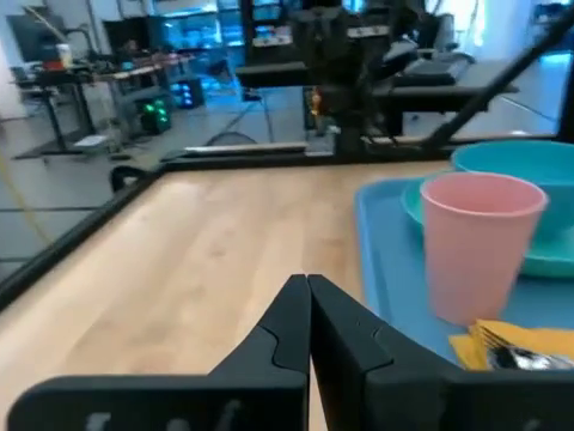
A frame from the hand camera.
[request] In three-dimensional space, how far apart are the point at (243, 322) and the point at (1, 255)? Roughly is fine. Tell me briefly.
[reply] It comes to 2301mm.
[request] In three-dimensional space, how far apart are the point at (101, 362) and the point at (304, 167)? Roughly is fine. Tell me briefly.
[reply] It comes to 480mm.
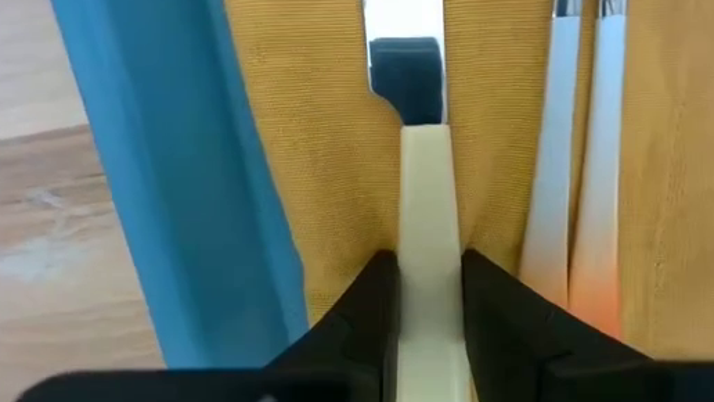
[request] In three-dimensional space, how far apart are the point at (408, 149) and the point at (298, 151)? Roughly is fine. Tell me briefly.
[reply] It comes to 25mm.
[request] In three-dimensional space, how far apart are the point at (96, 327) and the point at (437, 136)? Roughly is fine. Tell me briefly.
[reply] It comes to 103mm.
